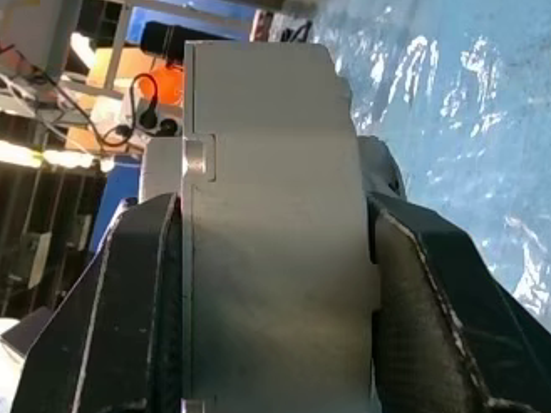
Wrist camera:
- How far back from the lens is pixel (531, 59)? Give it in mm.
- 304mm
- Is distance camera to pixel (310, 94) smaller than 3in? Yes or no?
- no
